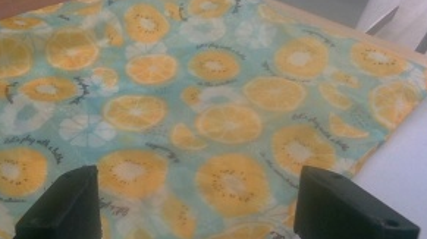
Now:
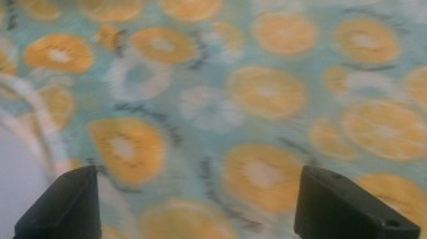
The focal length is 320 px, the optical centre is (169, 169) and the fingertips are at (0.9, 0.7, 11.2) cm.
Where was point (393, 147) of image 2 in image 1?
[235, 135]
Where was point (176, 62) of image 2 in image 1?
[59, 100]
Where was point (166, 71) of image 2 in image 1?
[49, 107]
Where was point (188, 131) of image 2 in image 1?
[67, 149]
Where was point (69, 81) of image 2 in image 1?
out of view
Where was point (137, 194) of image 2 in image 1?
[20, 202]
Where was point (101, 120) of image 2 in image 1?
out of view
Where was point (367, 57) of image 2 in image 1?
[216, 77]
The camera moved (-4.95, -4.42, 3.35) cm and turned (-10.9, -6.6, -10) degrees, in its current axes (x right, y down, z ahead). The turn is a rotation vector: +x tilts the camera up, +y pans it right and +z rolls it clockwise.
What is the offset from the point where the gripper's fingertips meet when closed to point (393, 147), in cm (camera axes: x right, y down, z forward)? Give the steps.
Same point in image 1: (235, 135)
Lens distortion: small
With the camera's turn undone = (235, 135) rotated by (10.9, 6.6, 10) degrees = (289, 86)
Parallax in x = 289 - 393 = -104 px
Pixels from centre = 289 - 169 = 120 px
Depth = (focal length * move right - pixels from centre * move ahead) / parallax = (320 * (-4.95) - 120 * 3.35) / (-104) = (-1584 - 402) / (-104) = -1986 / (-104) = 19.1 cm
Right of the camera = (x - centre x) * depth / focal length = (393 - 169) * 19.1 / 320 = 13.4 cm
Down from the camera = (y - centre y) * depth / focal length = (147 - 169) * 19.1 / 320 = -1.3 cm
From the fingertips = (right, down, depth) - fingertips = (13.4, -1.3, 19.1) - (0.9, 0.7, 11.2) = (12.5, -2.0, 7.9) cm
Between the fingers? no
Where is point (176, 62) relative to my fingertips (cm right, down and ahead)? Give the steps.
Same point in image 1: (59, 100)
Lens distortion: small
With the camera's turn undone = (59, 100) rotated by (10.9, 6.6, 10) degrees = (112, 20)
Parallax in x = 112 - 176 = -64 px
Pixels from centre = 112 - 169 = -57 px
Depth = (focal length * move right - pixels from centre * move ahead) / parallax = (320 * (-4.95) - (-57) * 3.35) / (-64) = (-1584 - (-190.95)) / (-64) = -1393.05 / (-64) = 21.8 cm
Right of the camera = (x - centre x) * depth / focal length = (176 - 169) * 21.8 / 320 = 0.5 cm
Down from the camera = (y - centre y) * depth / focal length = (62 - 169) * 21.8 / 320 = -7.3 cm
From the fingertips = (right, down, depth) - fingertips = (0.5, -7.3, 21.8) - (0.9, 0.7, 11.2) = (-0.4, -8.0, 10.6) cm
Between the fingers? no
